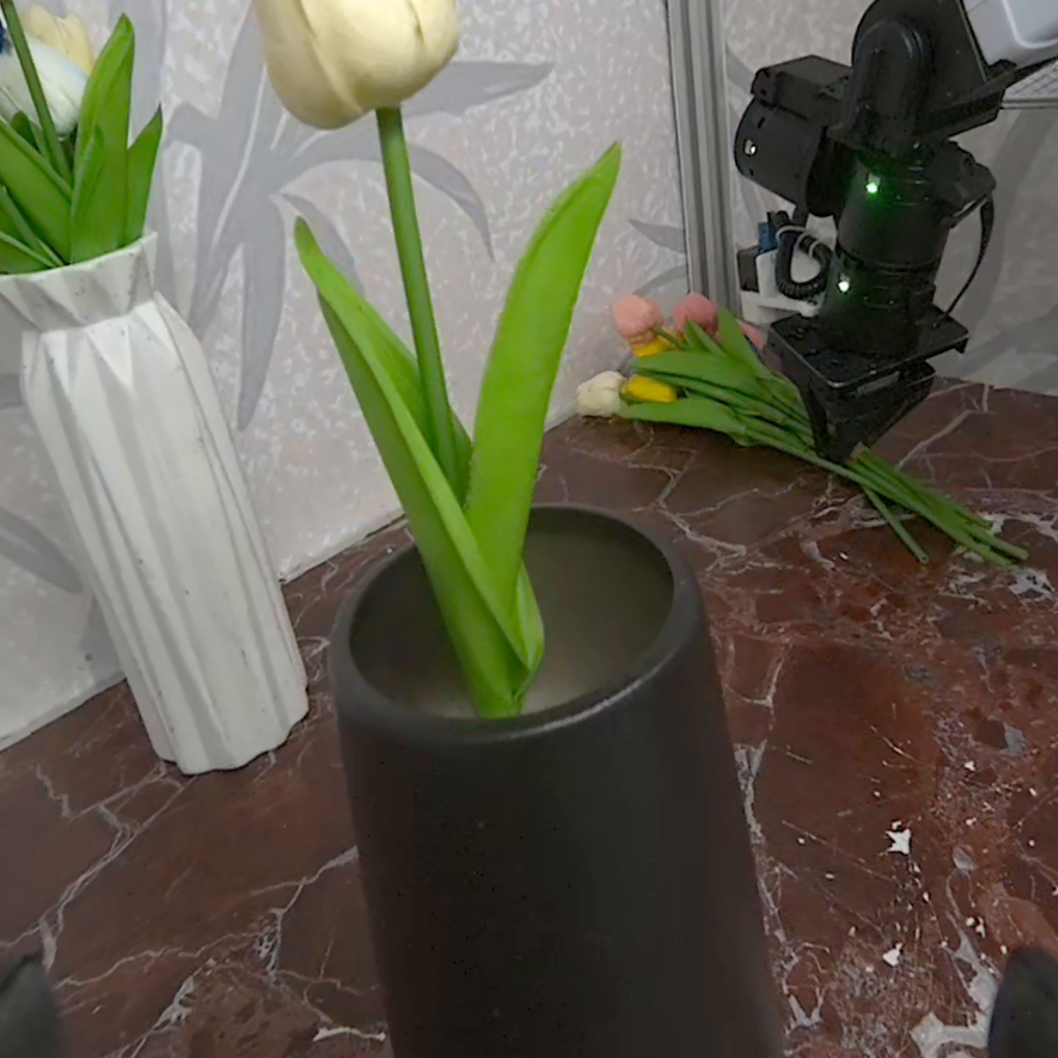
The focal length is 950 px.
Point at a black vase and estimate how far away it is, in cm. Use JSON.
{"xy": [566, 942], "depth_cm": 15.8}
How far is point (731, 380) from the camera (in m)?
0.685
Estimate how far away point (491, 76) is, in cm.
71.2
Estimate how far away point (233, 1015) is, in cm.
35.9
